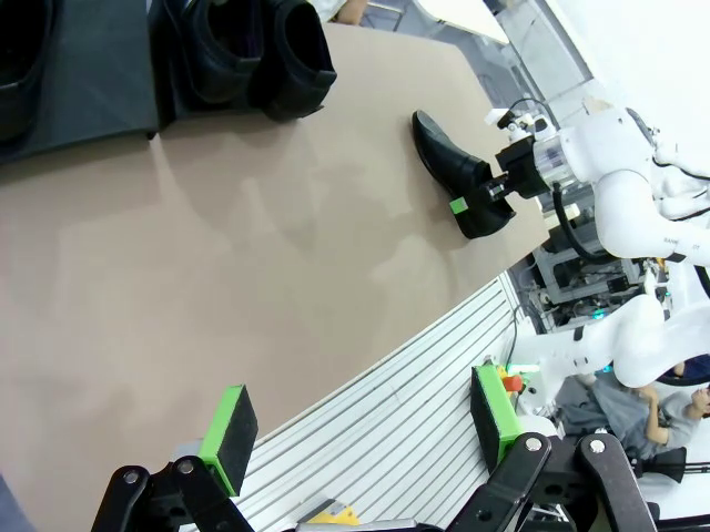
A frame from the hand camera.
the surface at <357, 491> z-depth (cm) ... 63
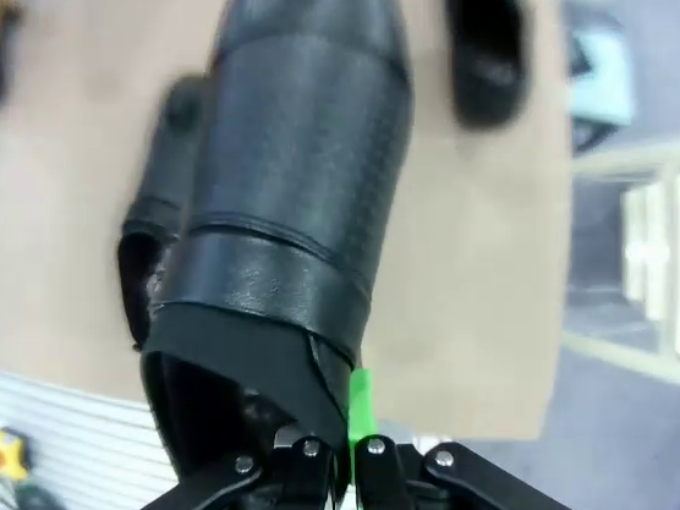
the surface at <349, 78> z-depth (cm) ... 13
